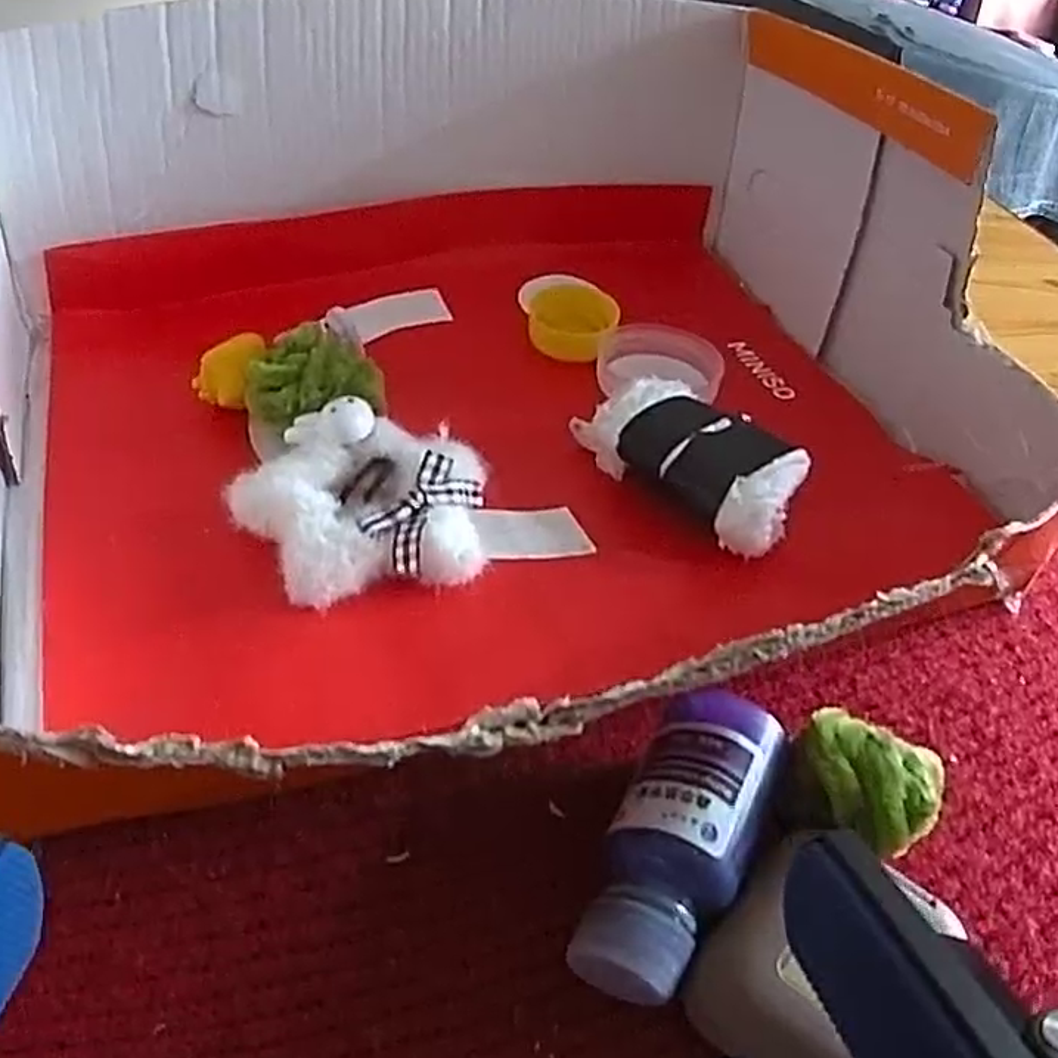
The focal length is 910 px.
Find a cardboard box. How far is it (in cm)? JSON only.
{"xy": [133, 186], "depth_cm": 27.2}
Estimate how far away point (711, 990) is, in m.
0.14
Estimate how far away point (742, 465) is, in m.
0.21
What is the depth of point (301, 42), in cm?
25.8
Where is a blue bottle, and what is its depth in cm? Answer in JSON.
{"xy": [691, 819], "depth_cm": 14.8}
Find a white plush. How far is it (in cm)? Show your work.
Position in the image: (331, 499)
Edge pixels: (235, 520), (486, 476)
Size in the image = sqrt((486 - 235)^2 + (520 - 476)^2) = 255 px
Physical size: about 6.3 cm
Depth = focal length * physical size / size in the image = 910 * 6.3 / 255 = 22.5 cm
